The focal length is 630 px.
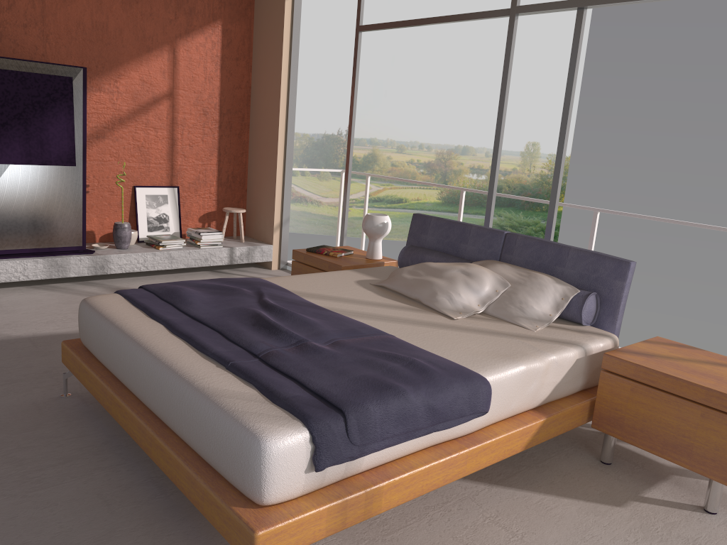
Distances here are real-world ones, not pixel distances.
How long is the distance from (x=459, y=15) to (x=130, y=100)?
320cm

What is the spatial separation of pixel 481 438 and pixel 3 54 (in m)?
5.02

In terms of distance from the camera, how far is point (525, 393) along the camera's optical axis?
9.18 ft

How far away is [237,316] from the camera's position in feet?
9.81

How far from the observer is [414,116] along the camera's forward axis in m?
22.9

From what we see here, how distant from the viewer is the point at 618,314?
3.42 m

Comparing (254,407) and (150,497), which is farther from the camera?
(150,497)

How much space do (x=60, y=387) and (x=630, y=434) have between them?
117 inches

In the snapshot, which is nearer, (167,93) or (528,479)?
(528,479)

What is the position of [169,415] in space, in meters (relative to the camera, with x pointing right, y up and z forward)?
(-0.74, -0.54, 2.39)

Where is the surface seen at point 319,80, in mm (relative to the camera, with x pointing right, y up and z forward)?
(-1589, 6877, 22546)

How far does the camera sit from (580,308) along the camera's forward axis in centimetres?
339

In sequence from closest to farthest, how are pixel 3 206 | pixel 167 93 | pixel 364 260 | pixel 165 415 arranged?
pixel 165 415 → pixel 364 260 → pixel 3 206 → pixel 167 93

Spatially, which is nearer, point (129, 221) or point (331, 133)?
point (129, 221)

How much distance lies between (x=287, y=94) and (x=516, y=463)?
15.0 feet

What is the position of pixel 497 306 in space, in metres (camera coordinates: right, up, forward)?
(0.74, -0.19, 3.47)

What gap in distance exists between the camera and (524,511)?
104 inches

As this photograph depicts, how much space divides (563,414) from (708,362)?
29.3 inches

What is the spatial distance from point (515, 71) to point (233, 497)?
22.8 m

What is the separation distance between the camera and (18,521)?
231cm

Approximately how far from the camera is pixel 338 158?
23153 millimetres

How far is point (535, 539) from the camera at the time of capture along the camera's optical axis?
246 cm

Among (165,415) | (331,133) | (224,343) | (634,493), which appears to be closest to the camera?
(165,415)
